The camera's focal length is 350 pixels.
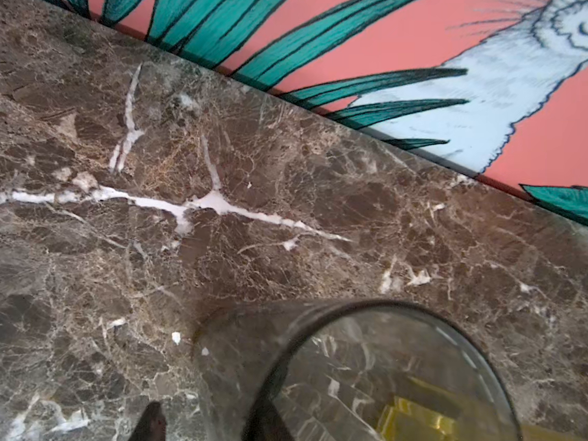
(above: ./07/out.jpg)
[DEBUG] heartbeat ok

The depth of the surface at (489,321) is 31.2 cm.
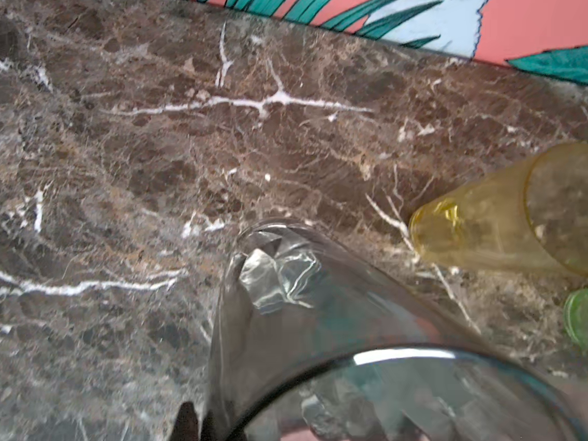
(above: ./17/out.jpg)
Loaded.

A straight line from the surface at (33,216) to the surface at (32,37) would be 18.3 cm long.
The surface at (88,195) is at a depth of 31.2 cm.
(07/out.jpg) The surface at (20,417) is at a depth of 16.2 cm.
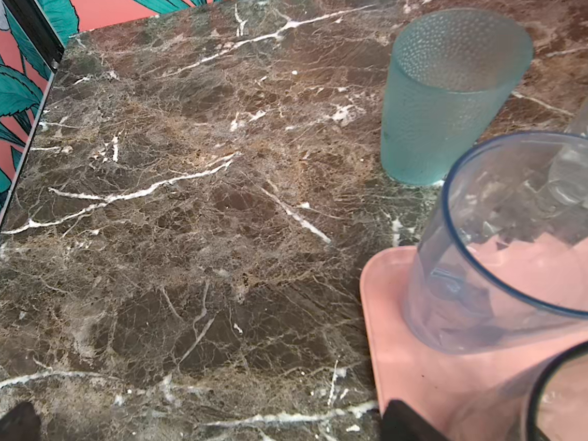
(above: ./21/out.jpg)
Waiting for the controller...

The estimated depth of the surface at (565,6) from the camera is 45.2 cm.
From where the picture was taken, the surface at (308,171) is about 36.6 cm away.
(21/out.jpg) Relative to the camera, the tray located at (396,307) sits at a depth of 30.0 cm.
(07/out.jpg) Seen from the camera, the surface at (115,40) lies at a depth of 21.3 cm.
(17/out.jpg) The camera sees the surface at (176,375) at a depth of 31.4 cm.
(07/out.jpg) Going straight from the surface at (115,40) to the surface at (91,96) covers 4.1 cm.
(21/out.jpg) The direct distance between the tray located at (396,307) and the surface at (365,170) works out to 12.8 cm.
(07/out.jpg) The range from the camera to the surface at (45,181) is 18.3 cm.
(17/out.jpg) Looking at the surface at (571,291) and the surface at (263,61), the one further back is the surface at (571,291).
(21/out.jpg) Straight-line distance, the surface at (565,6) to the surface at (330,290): 38.9 cm.
